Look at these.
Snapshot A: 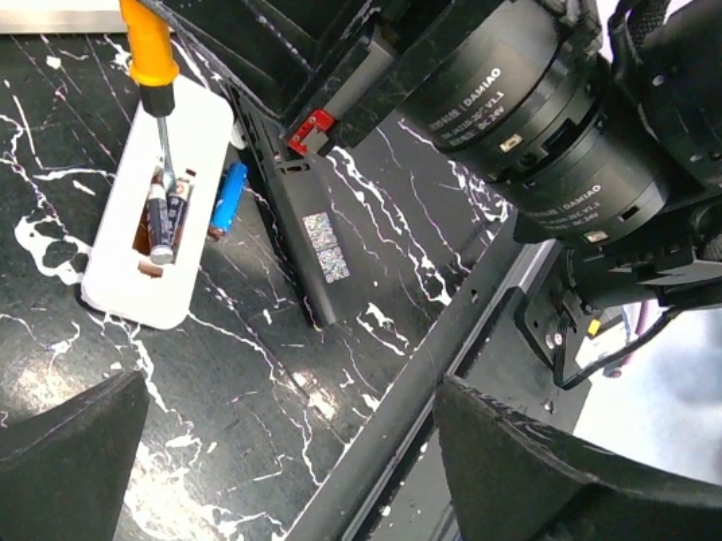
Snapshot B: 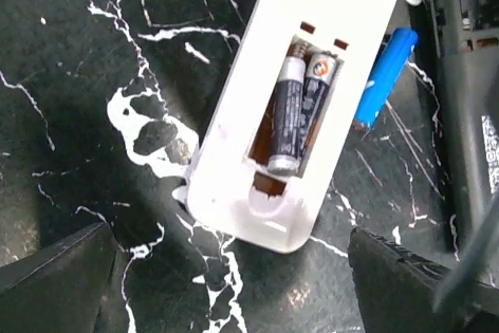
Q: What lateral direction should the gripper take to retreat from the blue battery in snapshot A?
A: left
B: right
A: B
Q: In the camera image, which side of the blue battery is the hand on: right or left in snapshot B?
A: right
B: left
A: B
